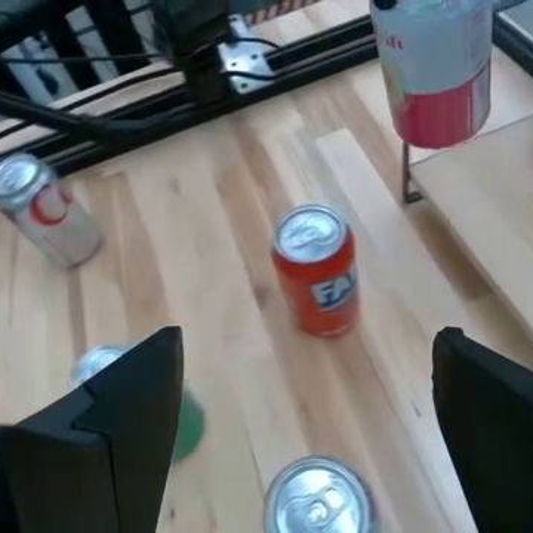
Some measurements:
If a left-to-right scan line sweeps across the photo, does it pass the gripper after or before the silver can near (30,194)? Answer: after
If the arm on the image's right takes whichever of the two is further right, which does it take, the silver can near (30,194) or the red can near (313,249)? Answer: the red can
